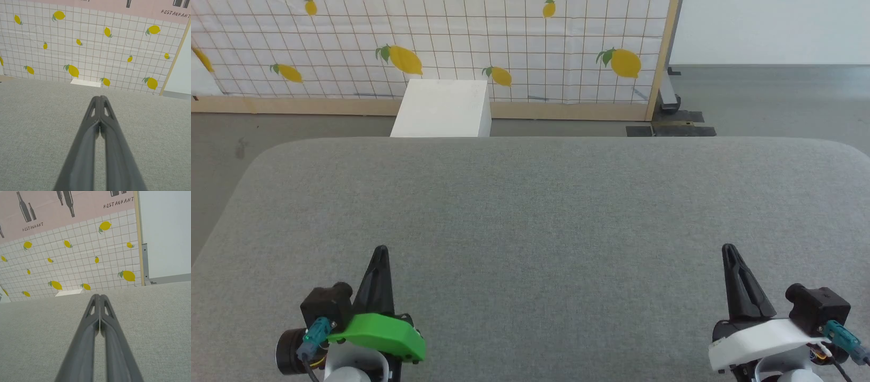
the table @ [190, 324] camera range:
254 mm
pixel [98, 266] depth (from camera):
934 mm
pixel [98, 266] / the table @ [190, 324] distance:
732 mm
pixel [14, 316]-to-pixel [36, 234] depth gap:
473 mm
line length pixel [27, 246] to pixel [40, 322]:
799 mm
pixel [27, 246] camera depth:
964 mm
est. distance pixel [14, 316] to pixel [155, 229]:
982 mm
